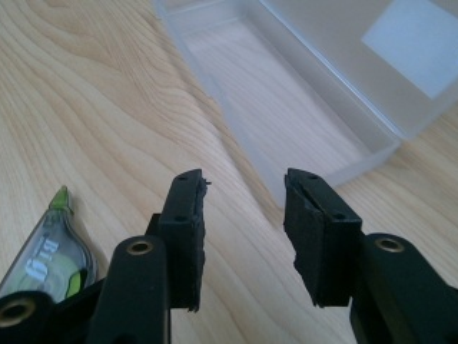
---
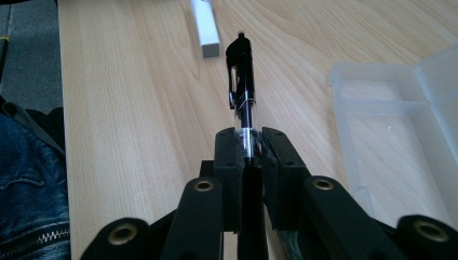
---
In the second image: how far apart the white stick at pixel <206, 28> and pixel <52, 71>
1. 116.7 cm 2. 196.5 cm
1.
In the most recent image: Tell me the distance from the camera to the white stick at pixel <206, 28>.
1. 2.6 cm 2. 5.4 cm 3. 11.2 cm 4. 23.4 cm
4.
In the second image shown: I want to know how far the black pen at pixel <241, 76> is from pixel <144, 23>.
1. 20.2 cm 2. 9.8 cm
1.
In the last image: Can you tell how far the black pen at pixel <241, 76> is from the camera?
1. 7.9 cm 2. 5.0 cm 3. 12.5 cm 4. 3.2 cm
3.
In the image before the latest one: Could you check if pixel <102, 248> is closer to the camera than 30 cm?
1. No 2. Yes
2.
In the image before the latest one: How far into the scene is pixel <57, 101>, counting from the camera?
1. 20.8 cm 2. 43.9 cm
1.
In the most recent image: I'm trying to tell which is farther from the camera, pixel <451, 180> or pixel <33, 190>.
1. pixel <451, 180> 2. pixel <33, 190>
2.
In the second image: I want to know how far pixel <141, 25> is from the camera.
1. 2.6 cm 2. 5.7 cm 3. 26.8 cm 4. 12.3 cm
3.
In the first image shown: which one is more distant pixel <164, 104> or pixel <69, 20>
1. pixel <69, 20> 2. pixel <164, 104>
1.
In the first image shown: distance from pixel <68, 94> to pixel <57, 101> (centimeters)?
0.8 cm.
